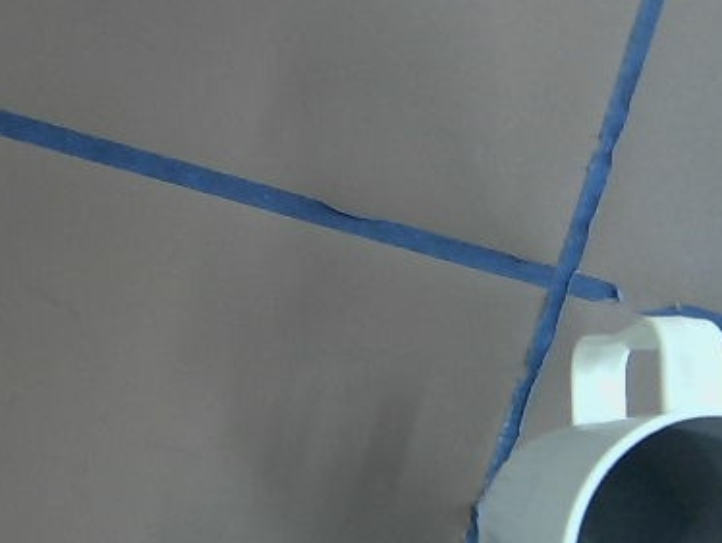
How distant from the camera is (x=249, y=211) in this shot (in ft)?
1.208

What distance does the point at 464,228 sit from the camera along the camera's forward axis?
0.388m

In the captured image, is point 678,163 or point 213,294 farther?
point 678,163

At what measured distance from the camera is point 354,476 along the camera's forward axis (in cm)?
39.6

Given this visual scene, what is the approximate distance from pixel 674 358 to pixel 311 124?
17.6 centimetres

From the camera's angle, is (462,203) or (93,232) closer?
(93,232)

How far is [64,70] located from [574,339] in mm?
245

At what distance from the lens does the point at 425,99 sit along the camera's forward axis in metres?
0.376

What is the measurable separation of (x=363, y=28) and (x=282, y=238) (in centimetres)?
9.2

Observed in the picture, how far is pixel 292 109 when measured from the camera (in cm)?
36.5

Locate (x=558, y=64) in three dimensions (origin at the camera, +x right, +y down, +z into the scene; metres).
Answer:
(0.082, -0.087, 0.385)

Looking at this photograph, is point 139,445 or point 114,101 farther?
point 139,445

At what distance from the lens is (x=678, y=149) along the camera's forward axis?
0.403 meters

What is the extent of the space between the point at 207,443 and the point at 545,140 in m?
0.193

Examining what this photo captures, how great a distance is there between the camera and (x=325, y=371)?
15.19 inches

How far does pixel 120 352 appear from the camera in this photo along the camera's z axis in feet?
1.201

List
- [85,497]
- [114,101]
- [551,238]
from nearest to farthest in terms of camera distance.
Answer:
[114,101] → [85,497] → [551,238]

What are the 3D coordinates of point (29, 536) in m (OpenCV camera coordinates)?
(-0.140, 0.112, 0.370)

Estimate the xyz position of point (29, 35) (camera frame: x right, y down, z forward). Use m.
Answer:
(-0.128, -0.092, 0.339)

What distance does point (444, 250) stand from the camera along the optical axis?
0.388 m

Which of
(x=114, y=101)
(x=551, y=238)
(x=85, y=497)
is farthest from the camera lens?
(x=551, y=238)

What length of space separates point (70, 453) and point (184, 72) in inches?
6.49

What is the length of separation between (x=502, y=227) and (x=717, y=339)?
0.466 feet
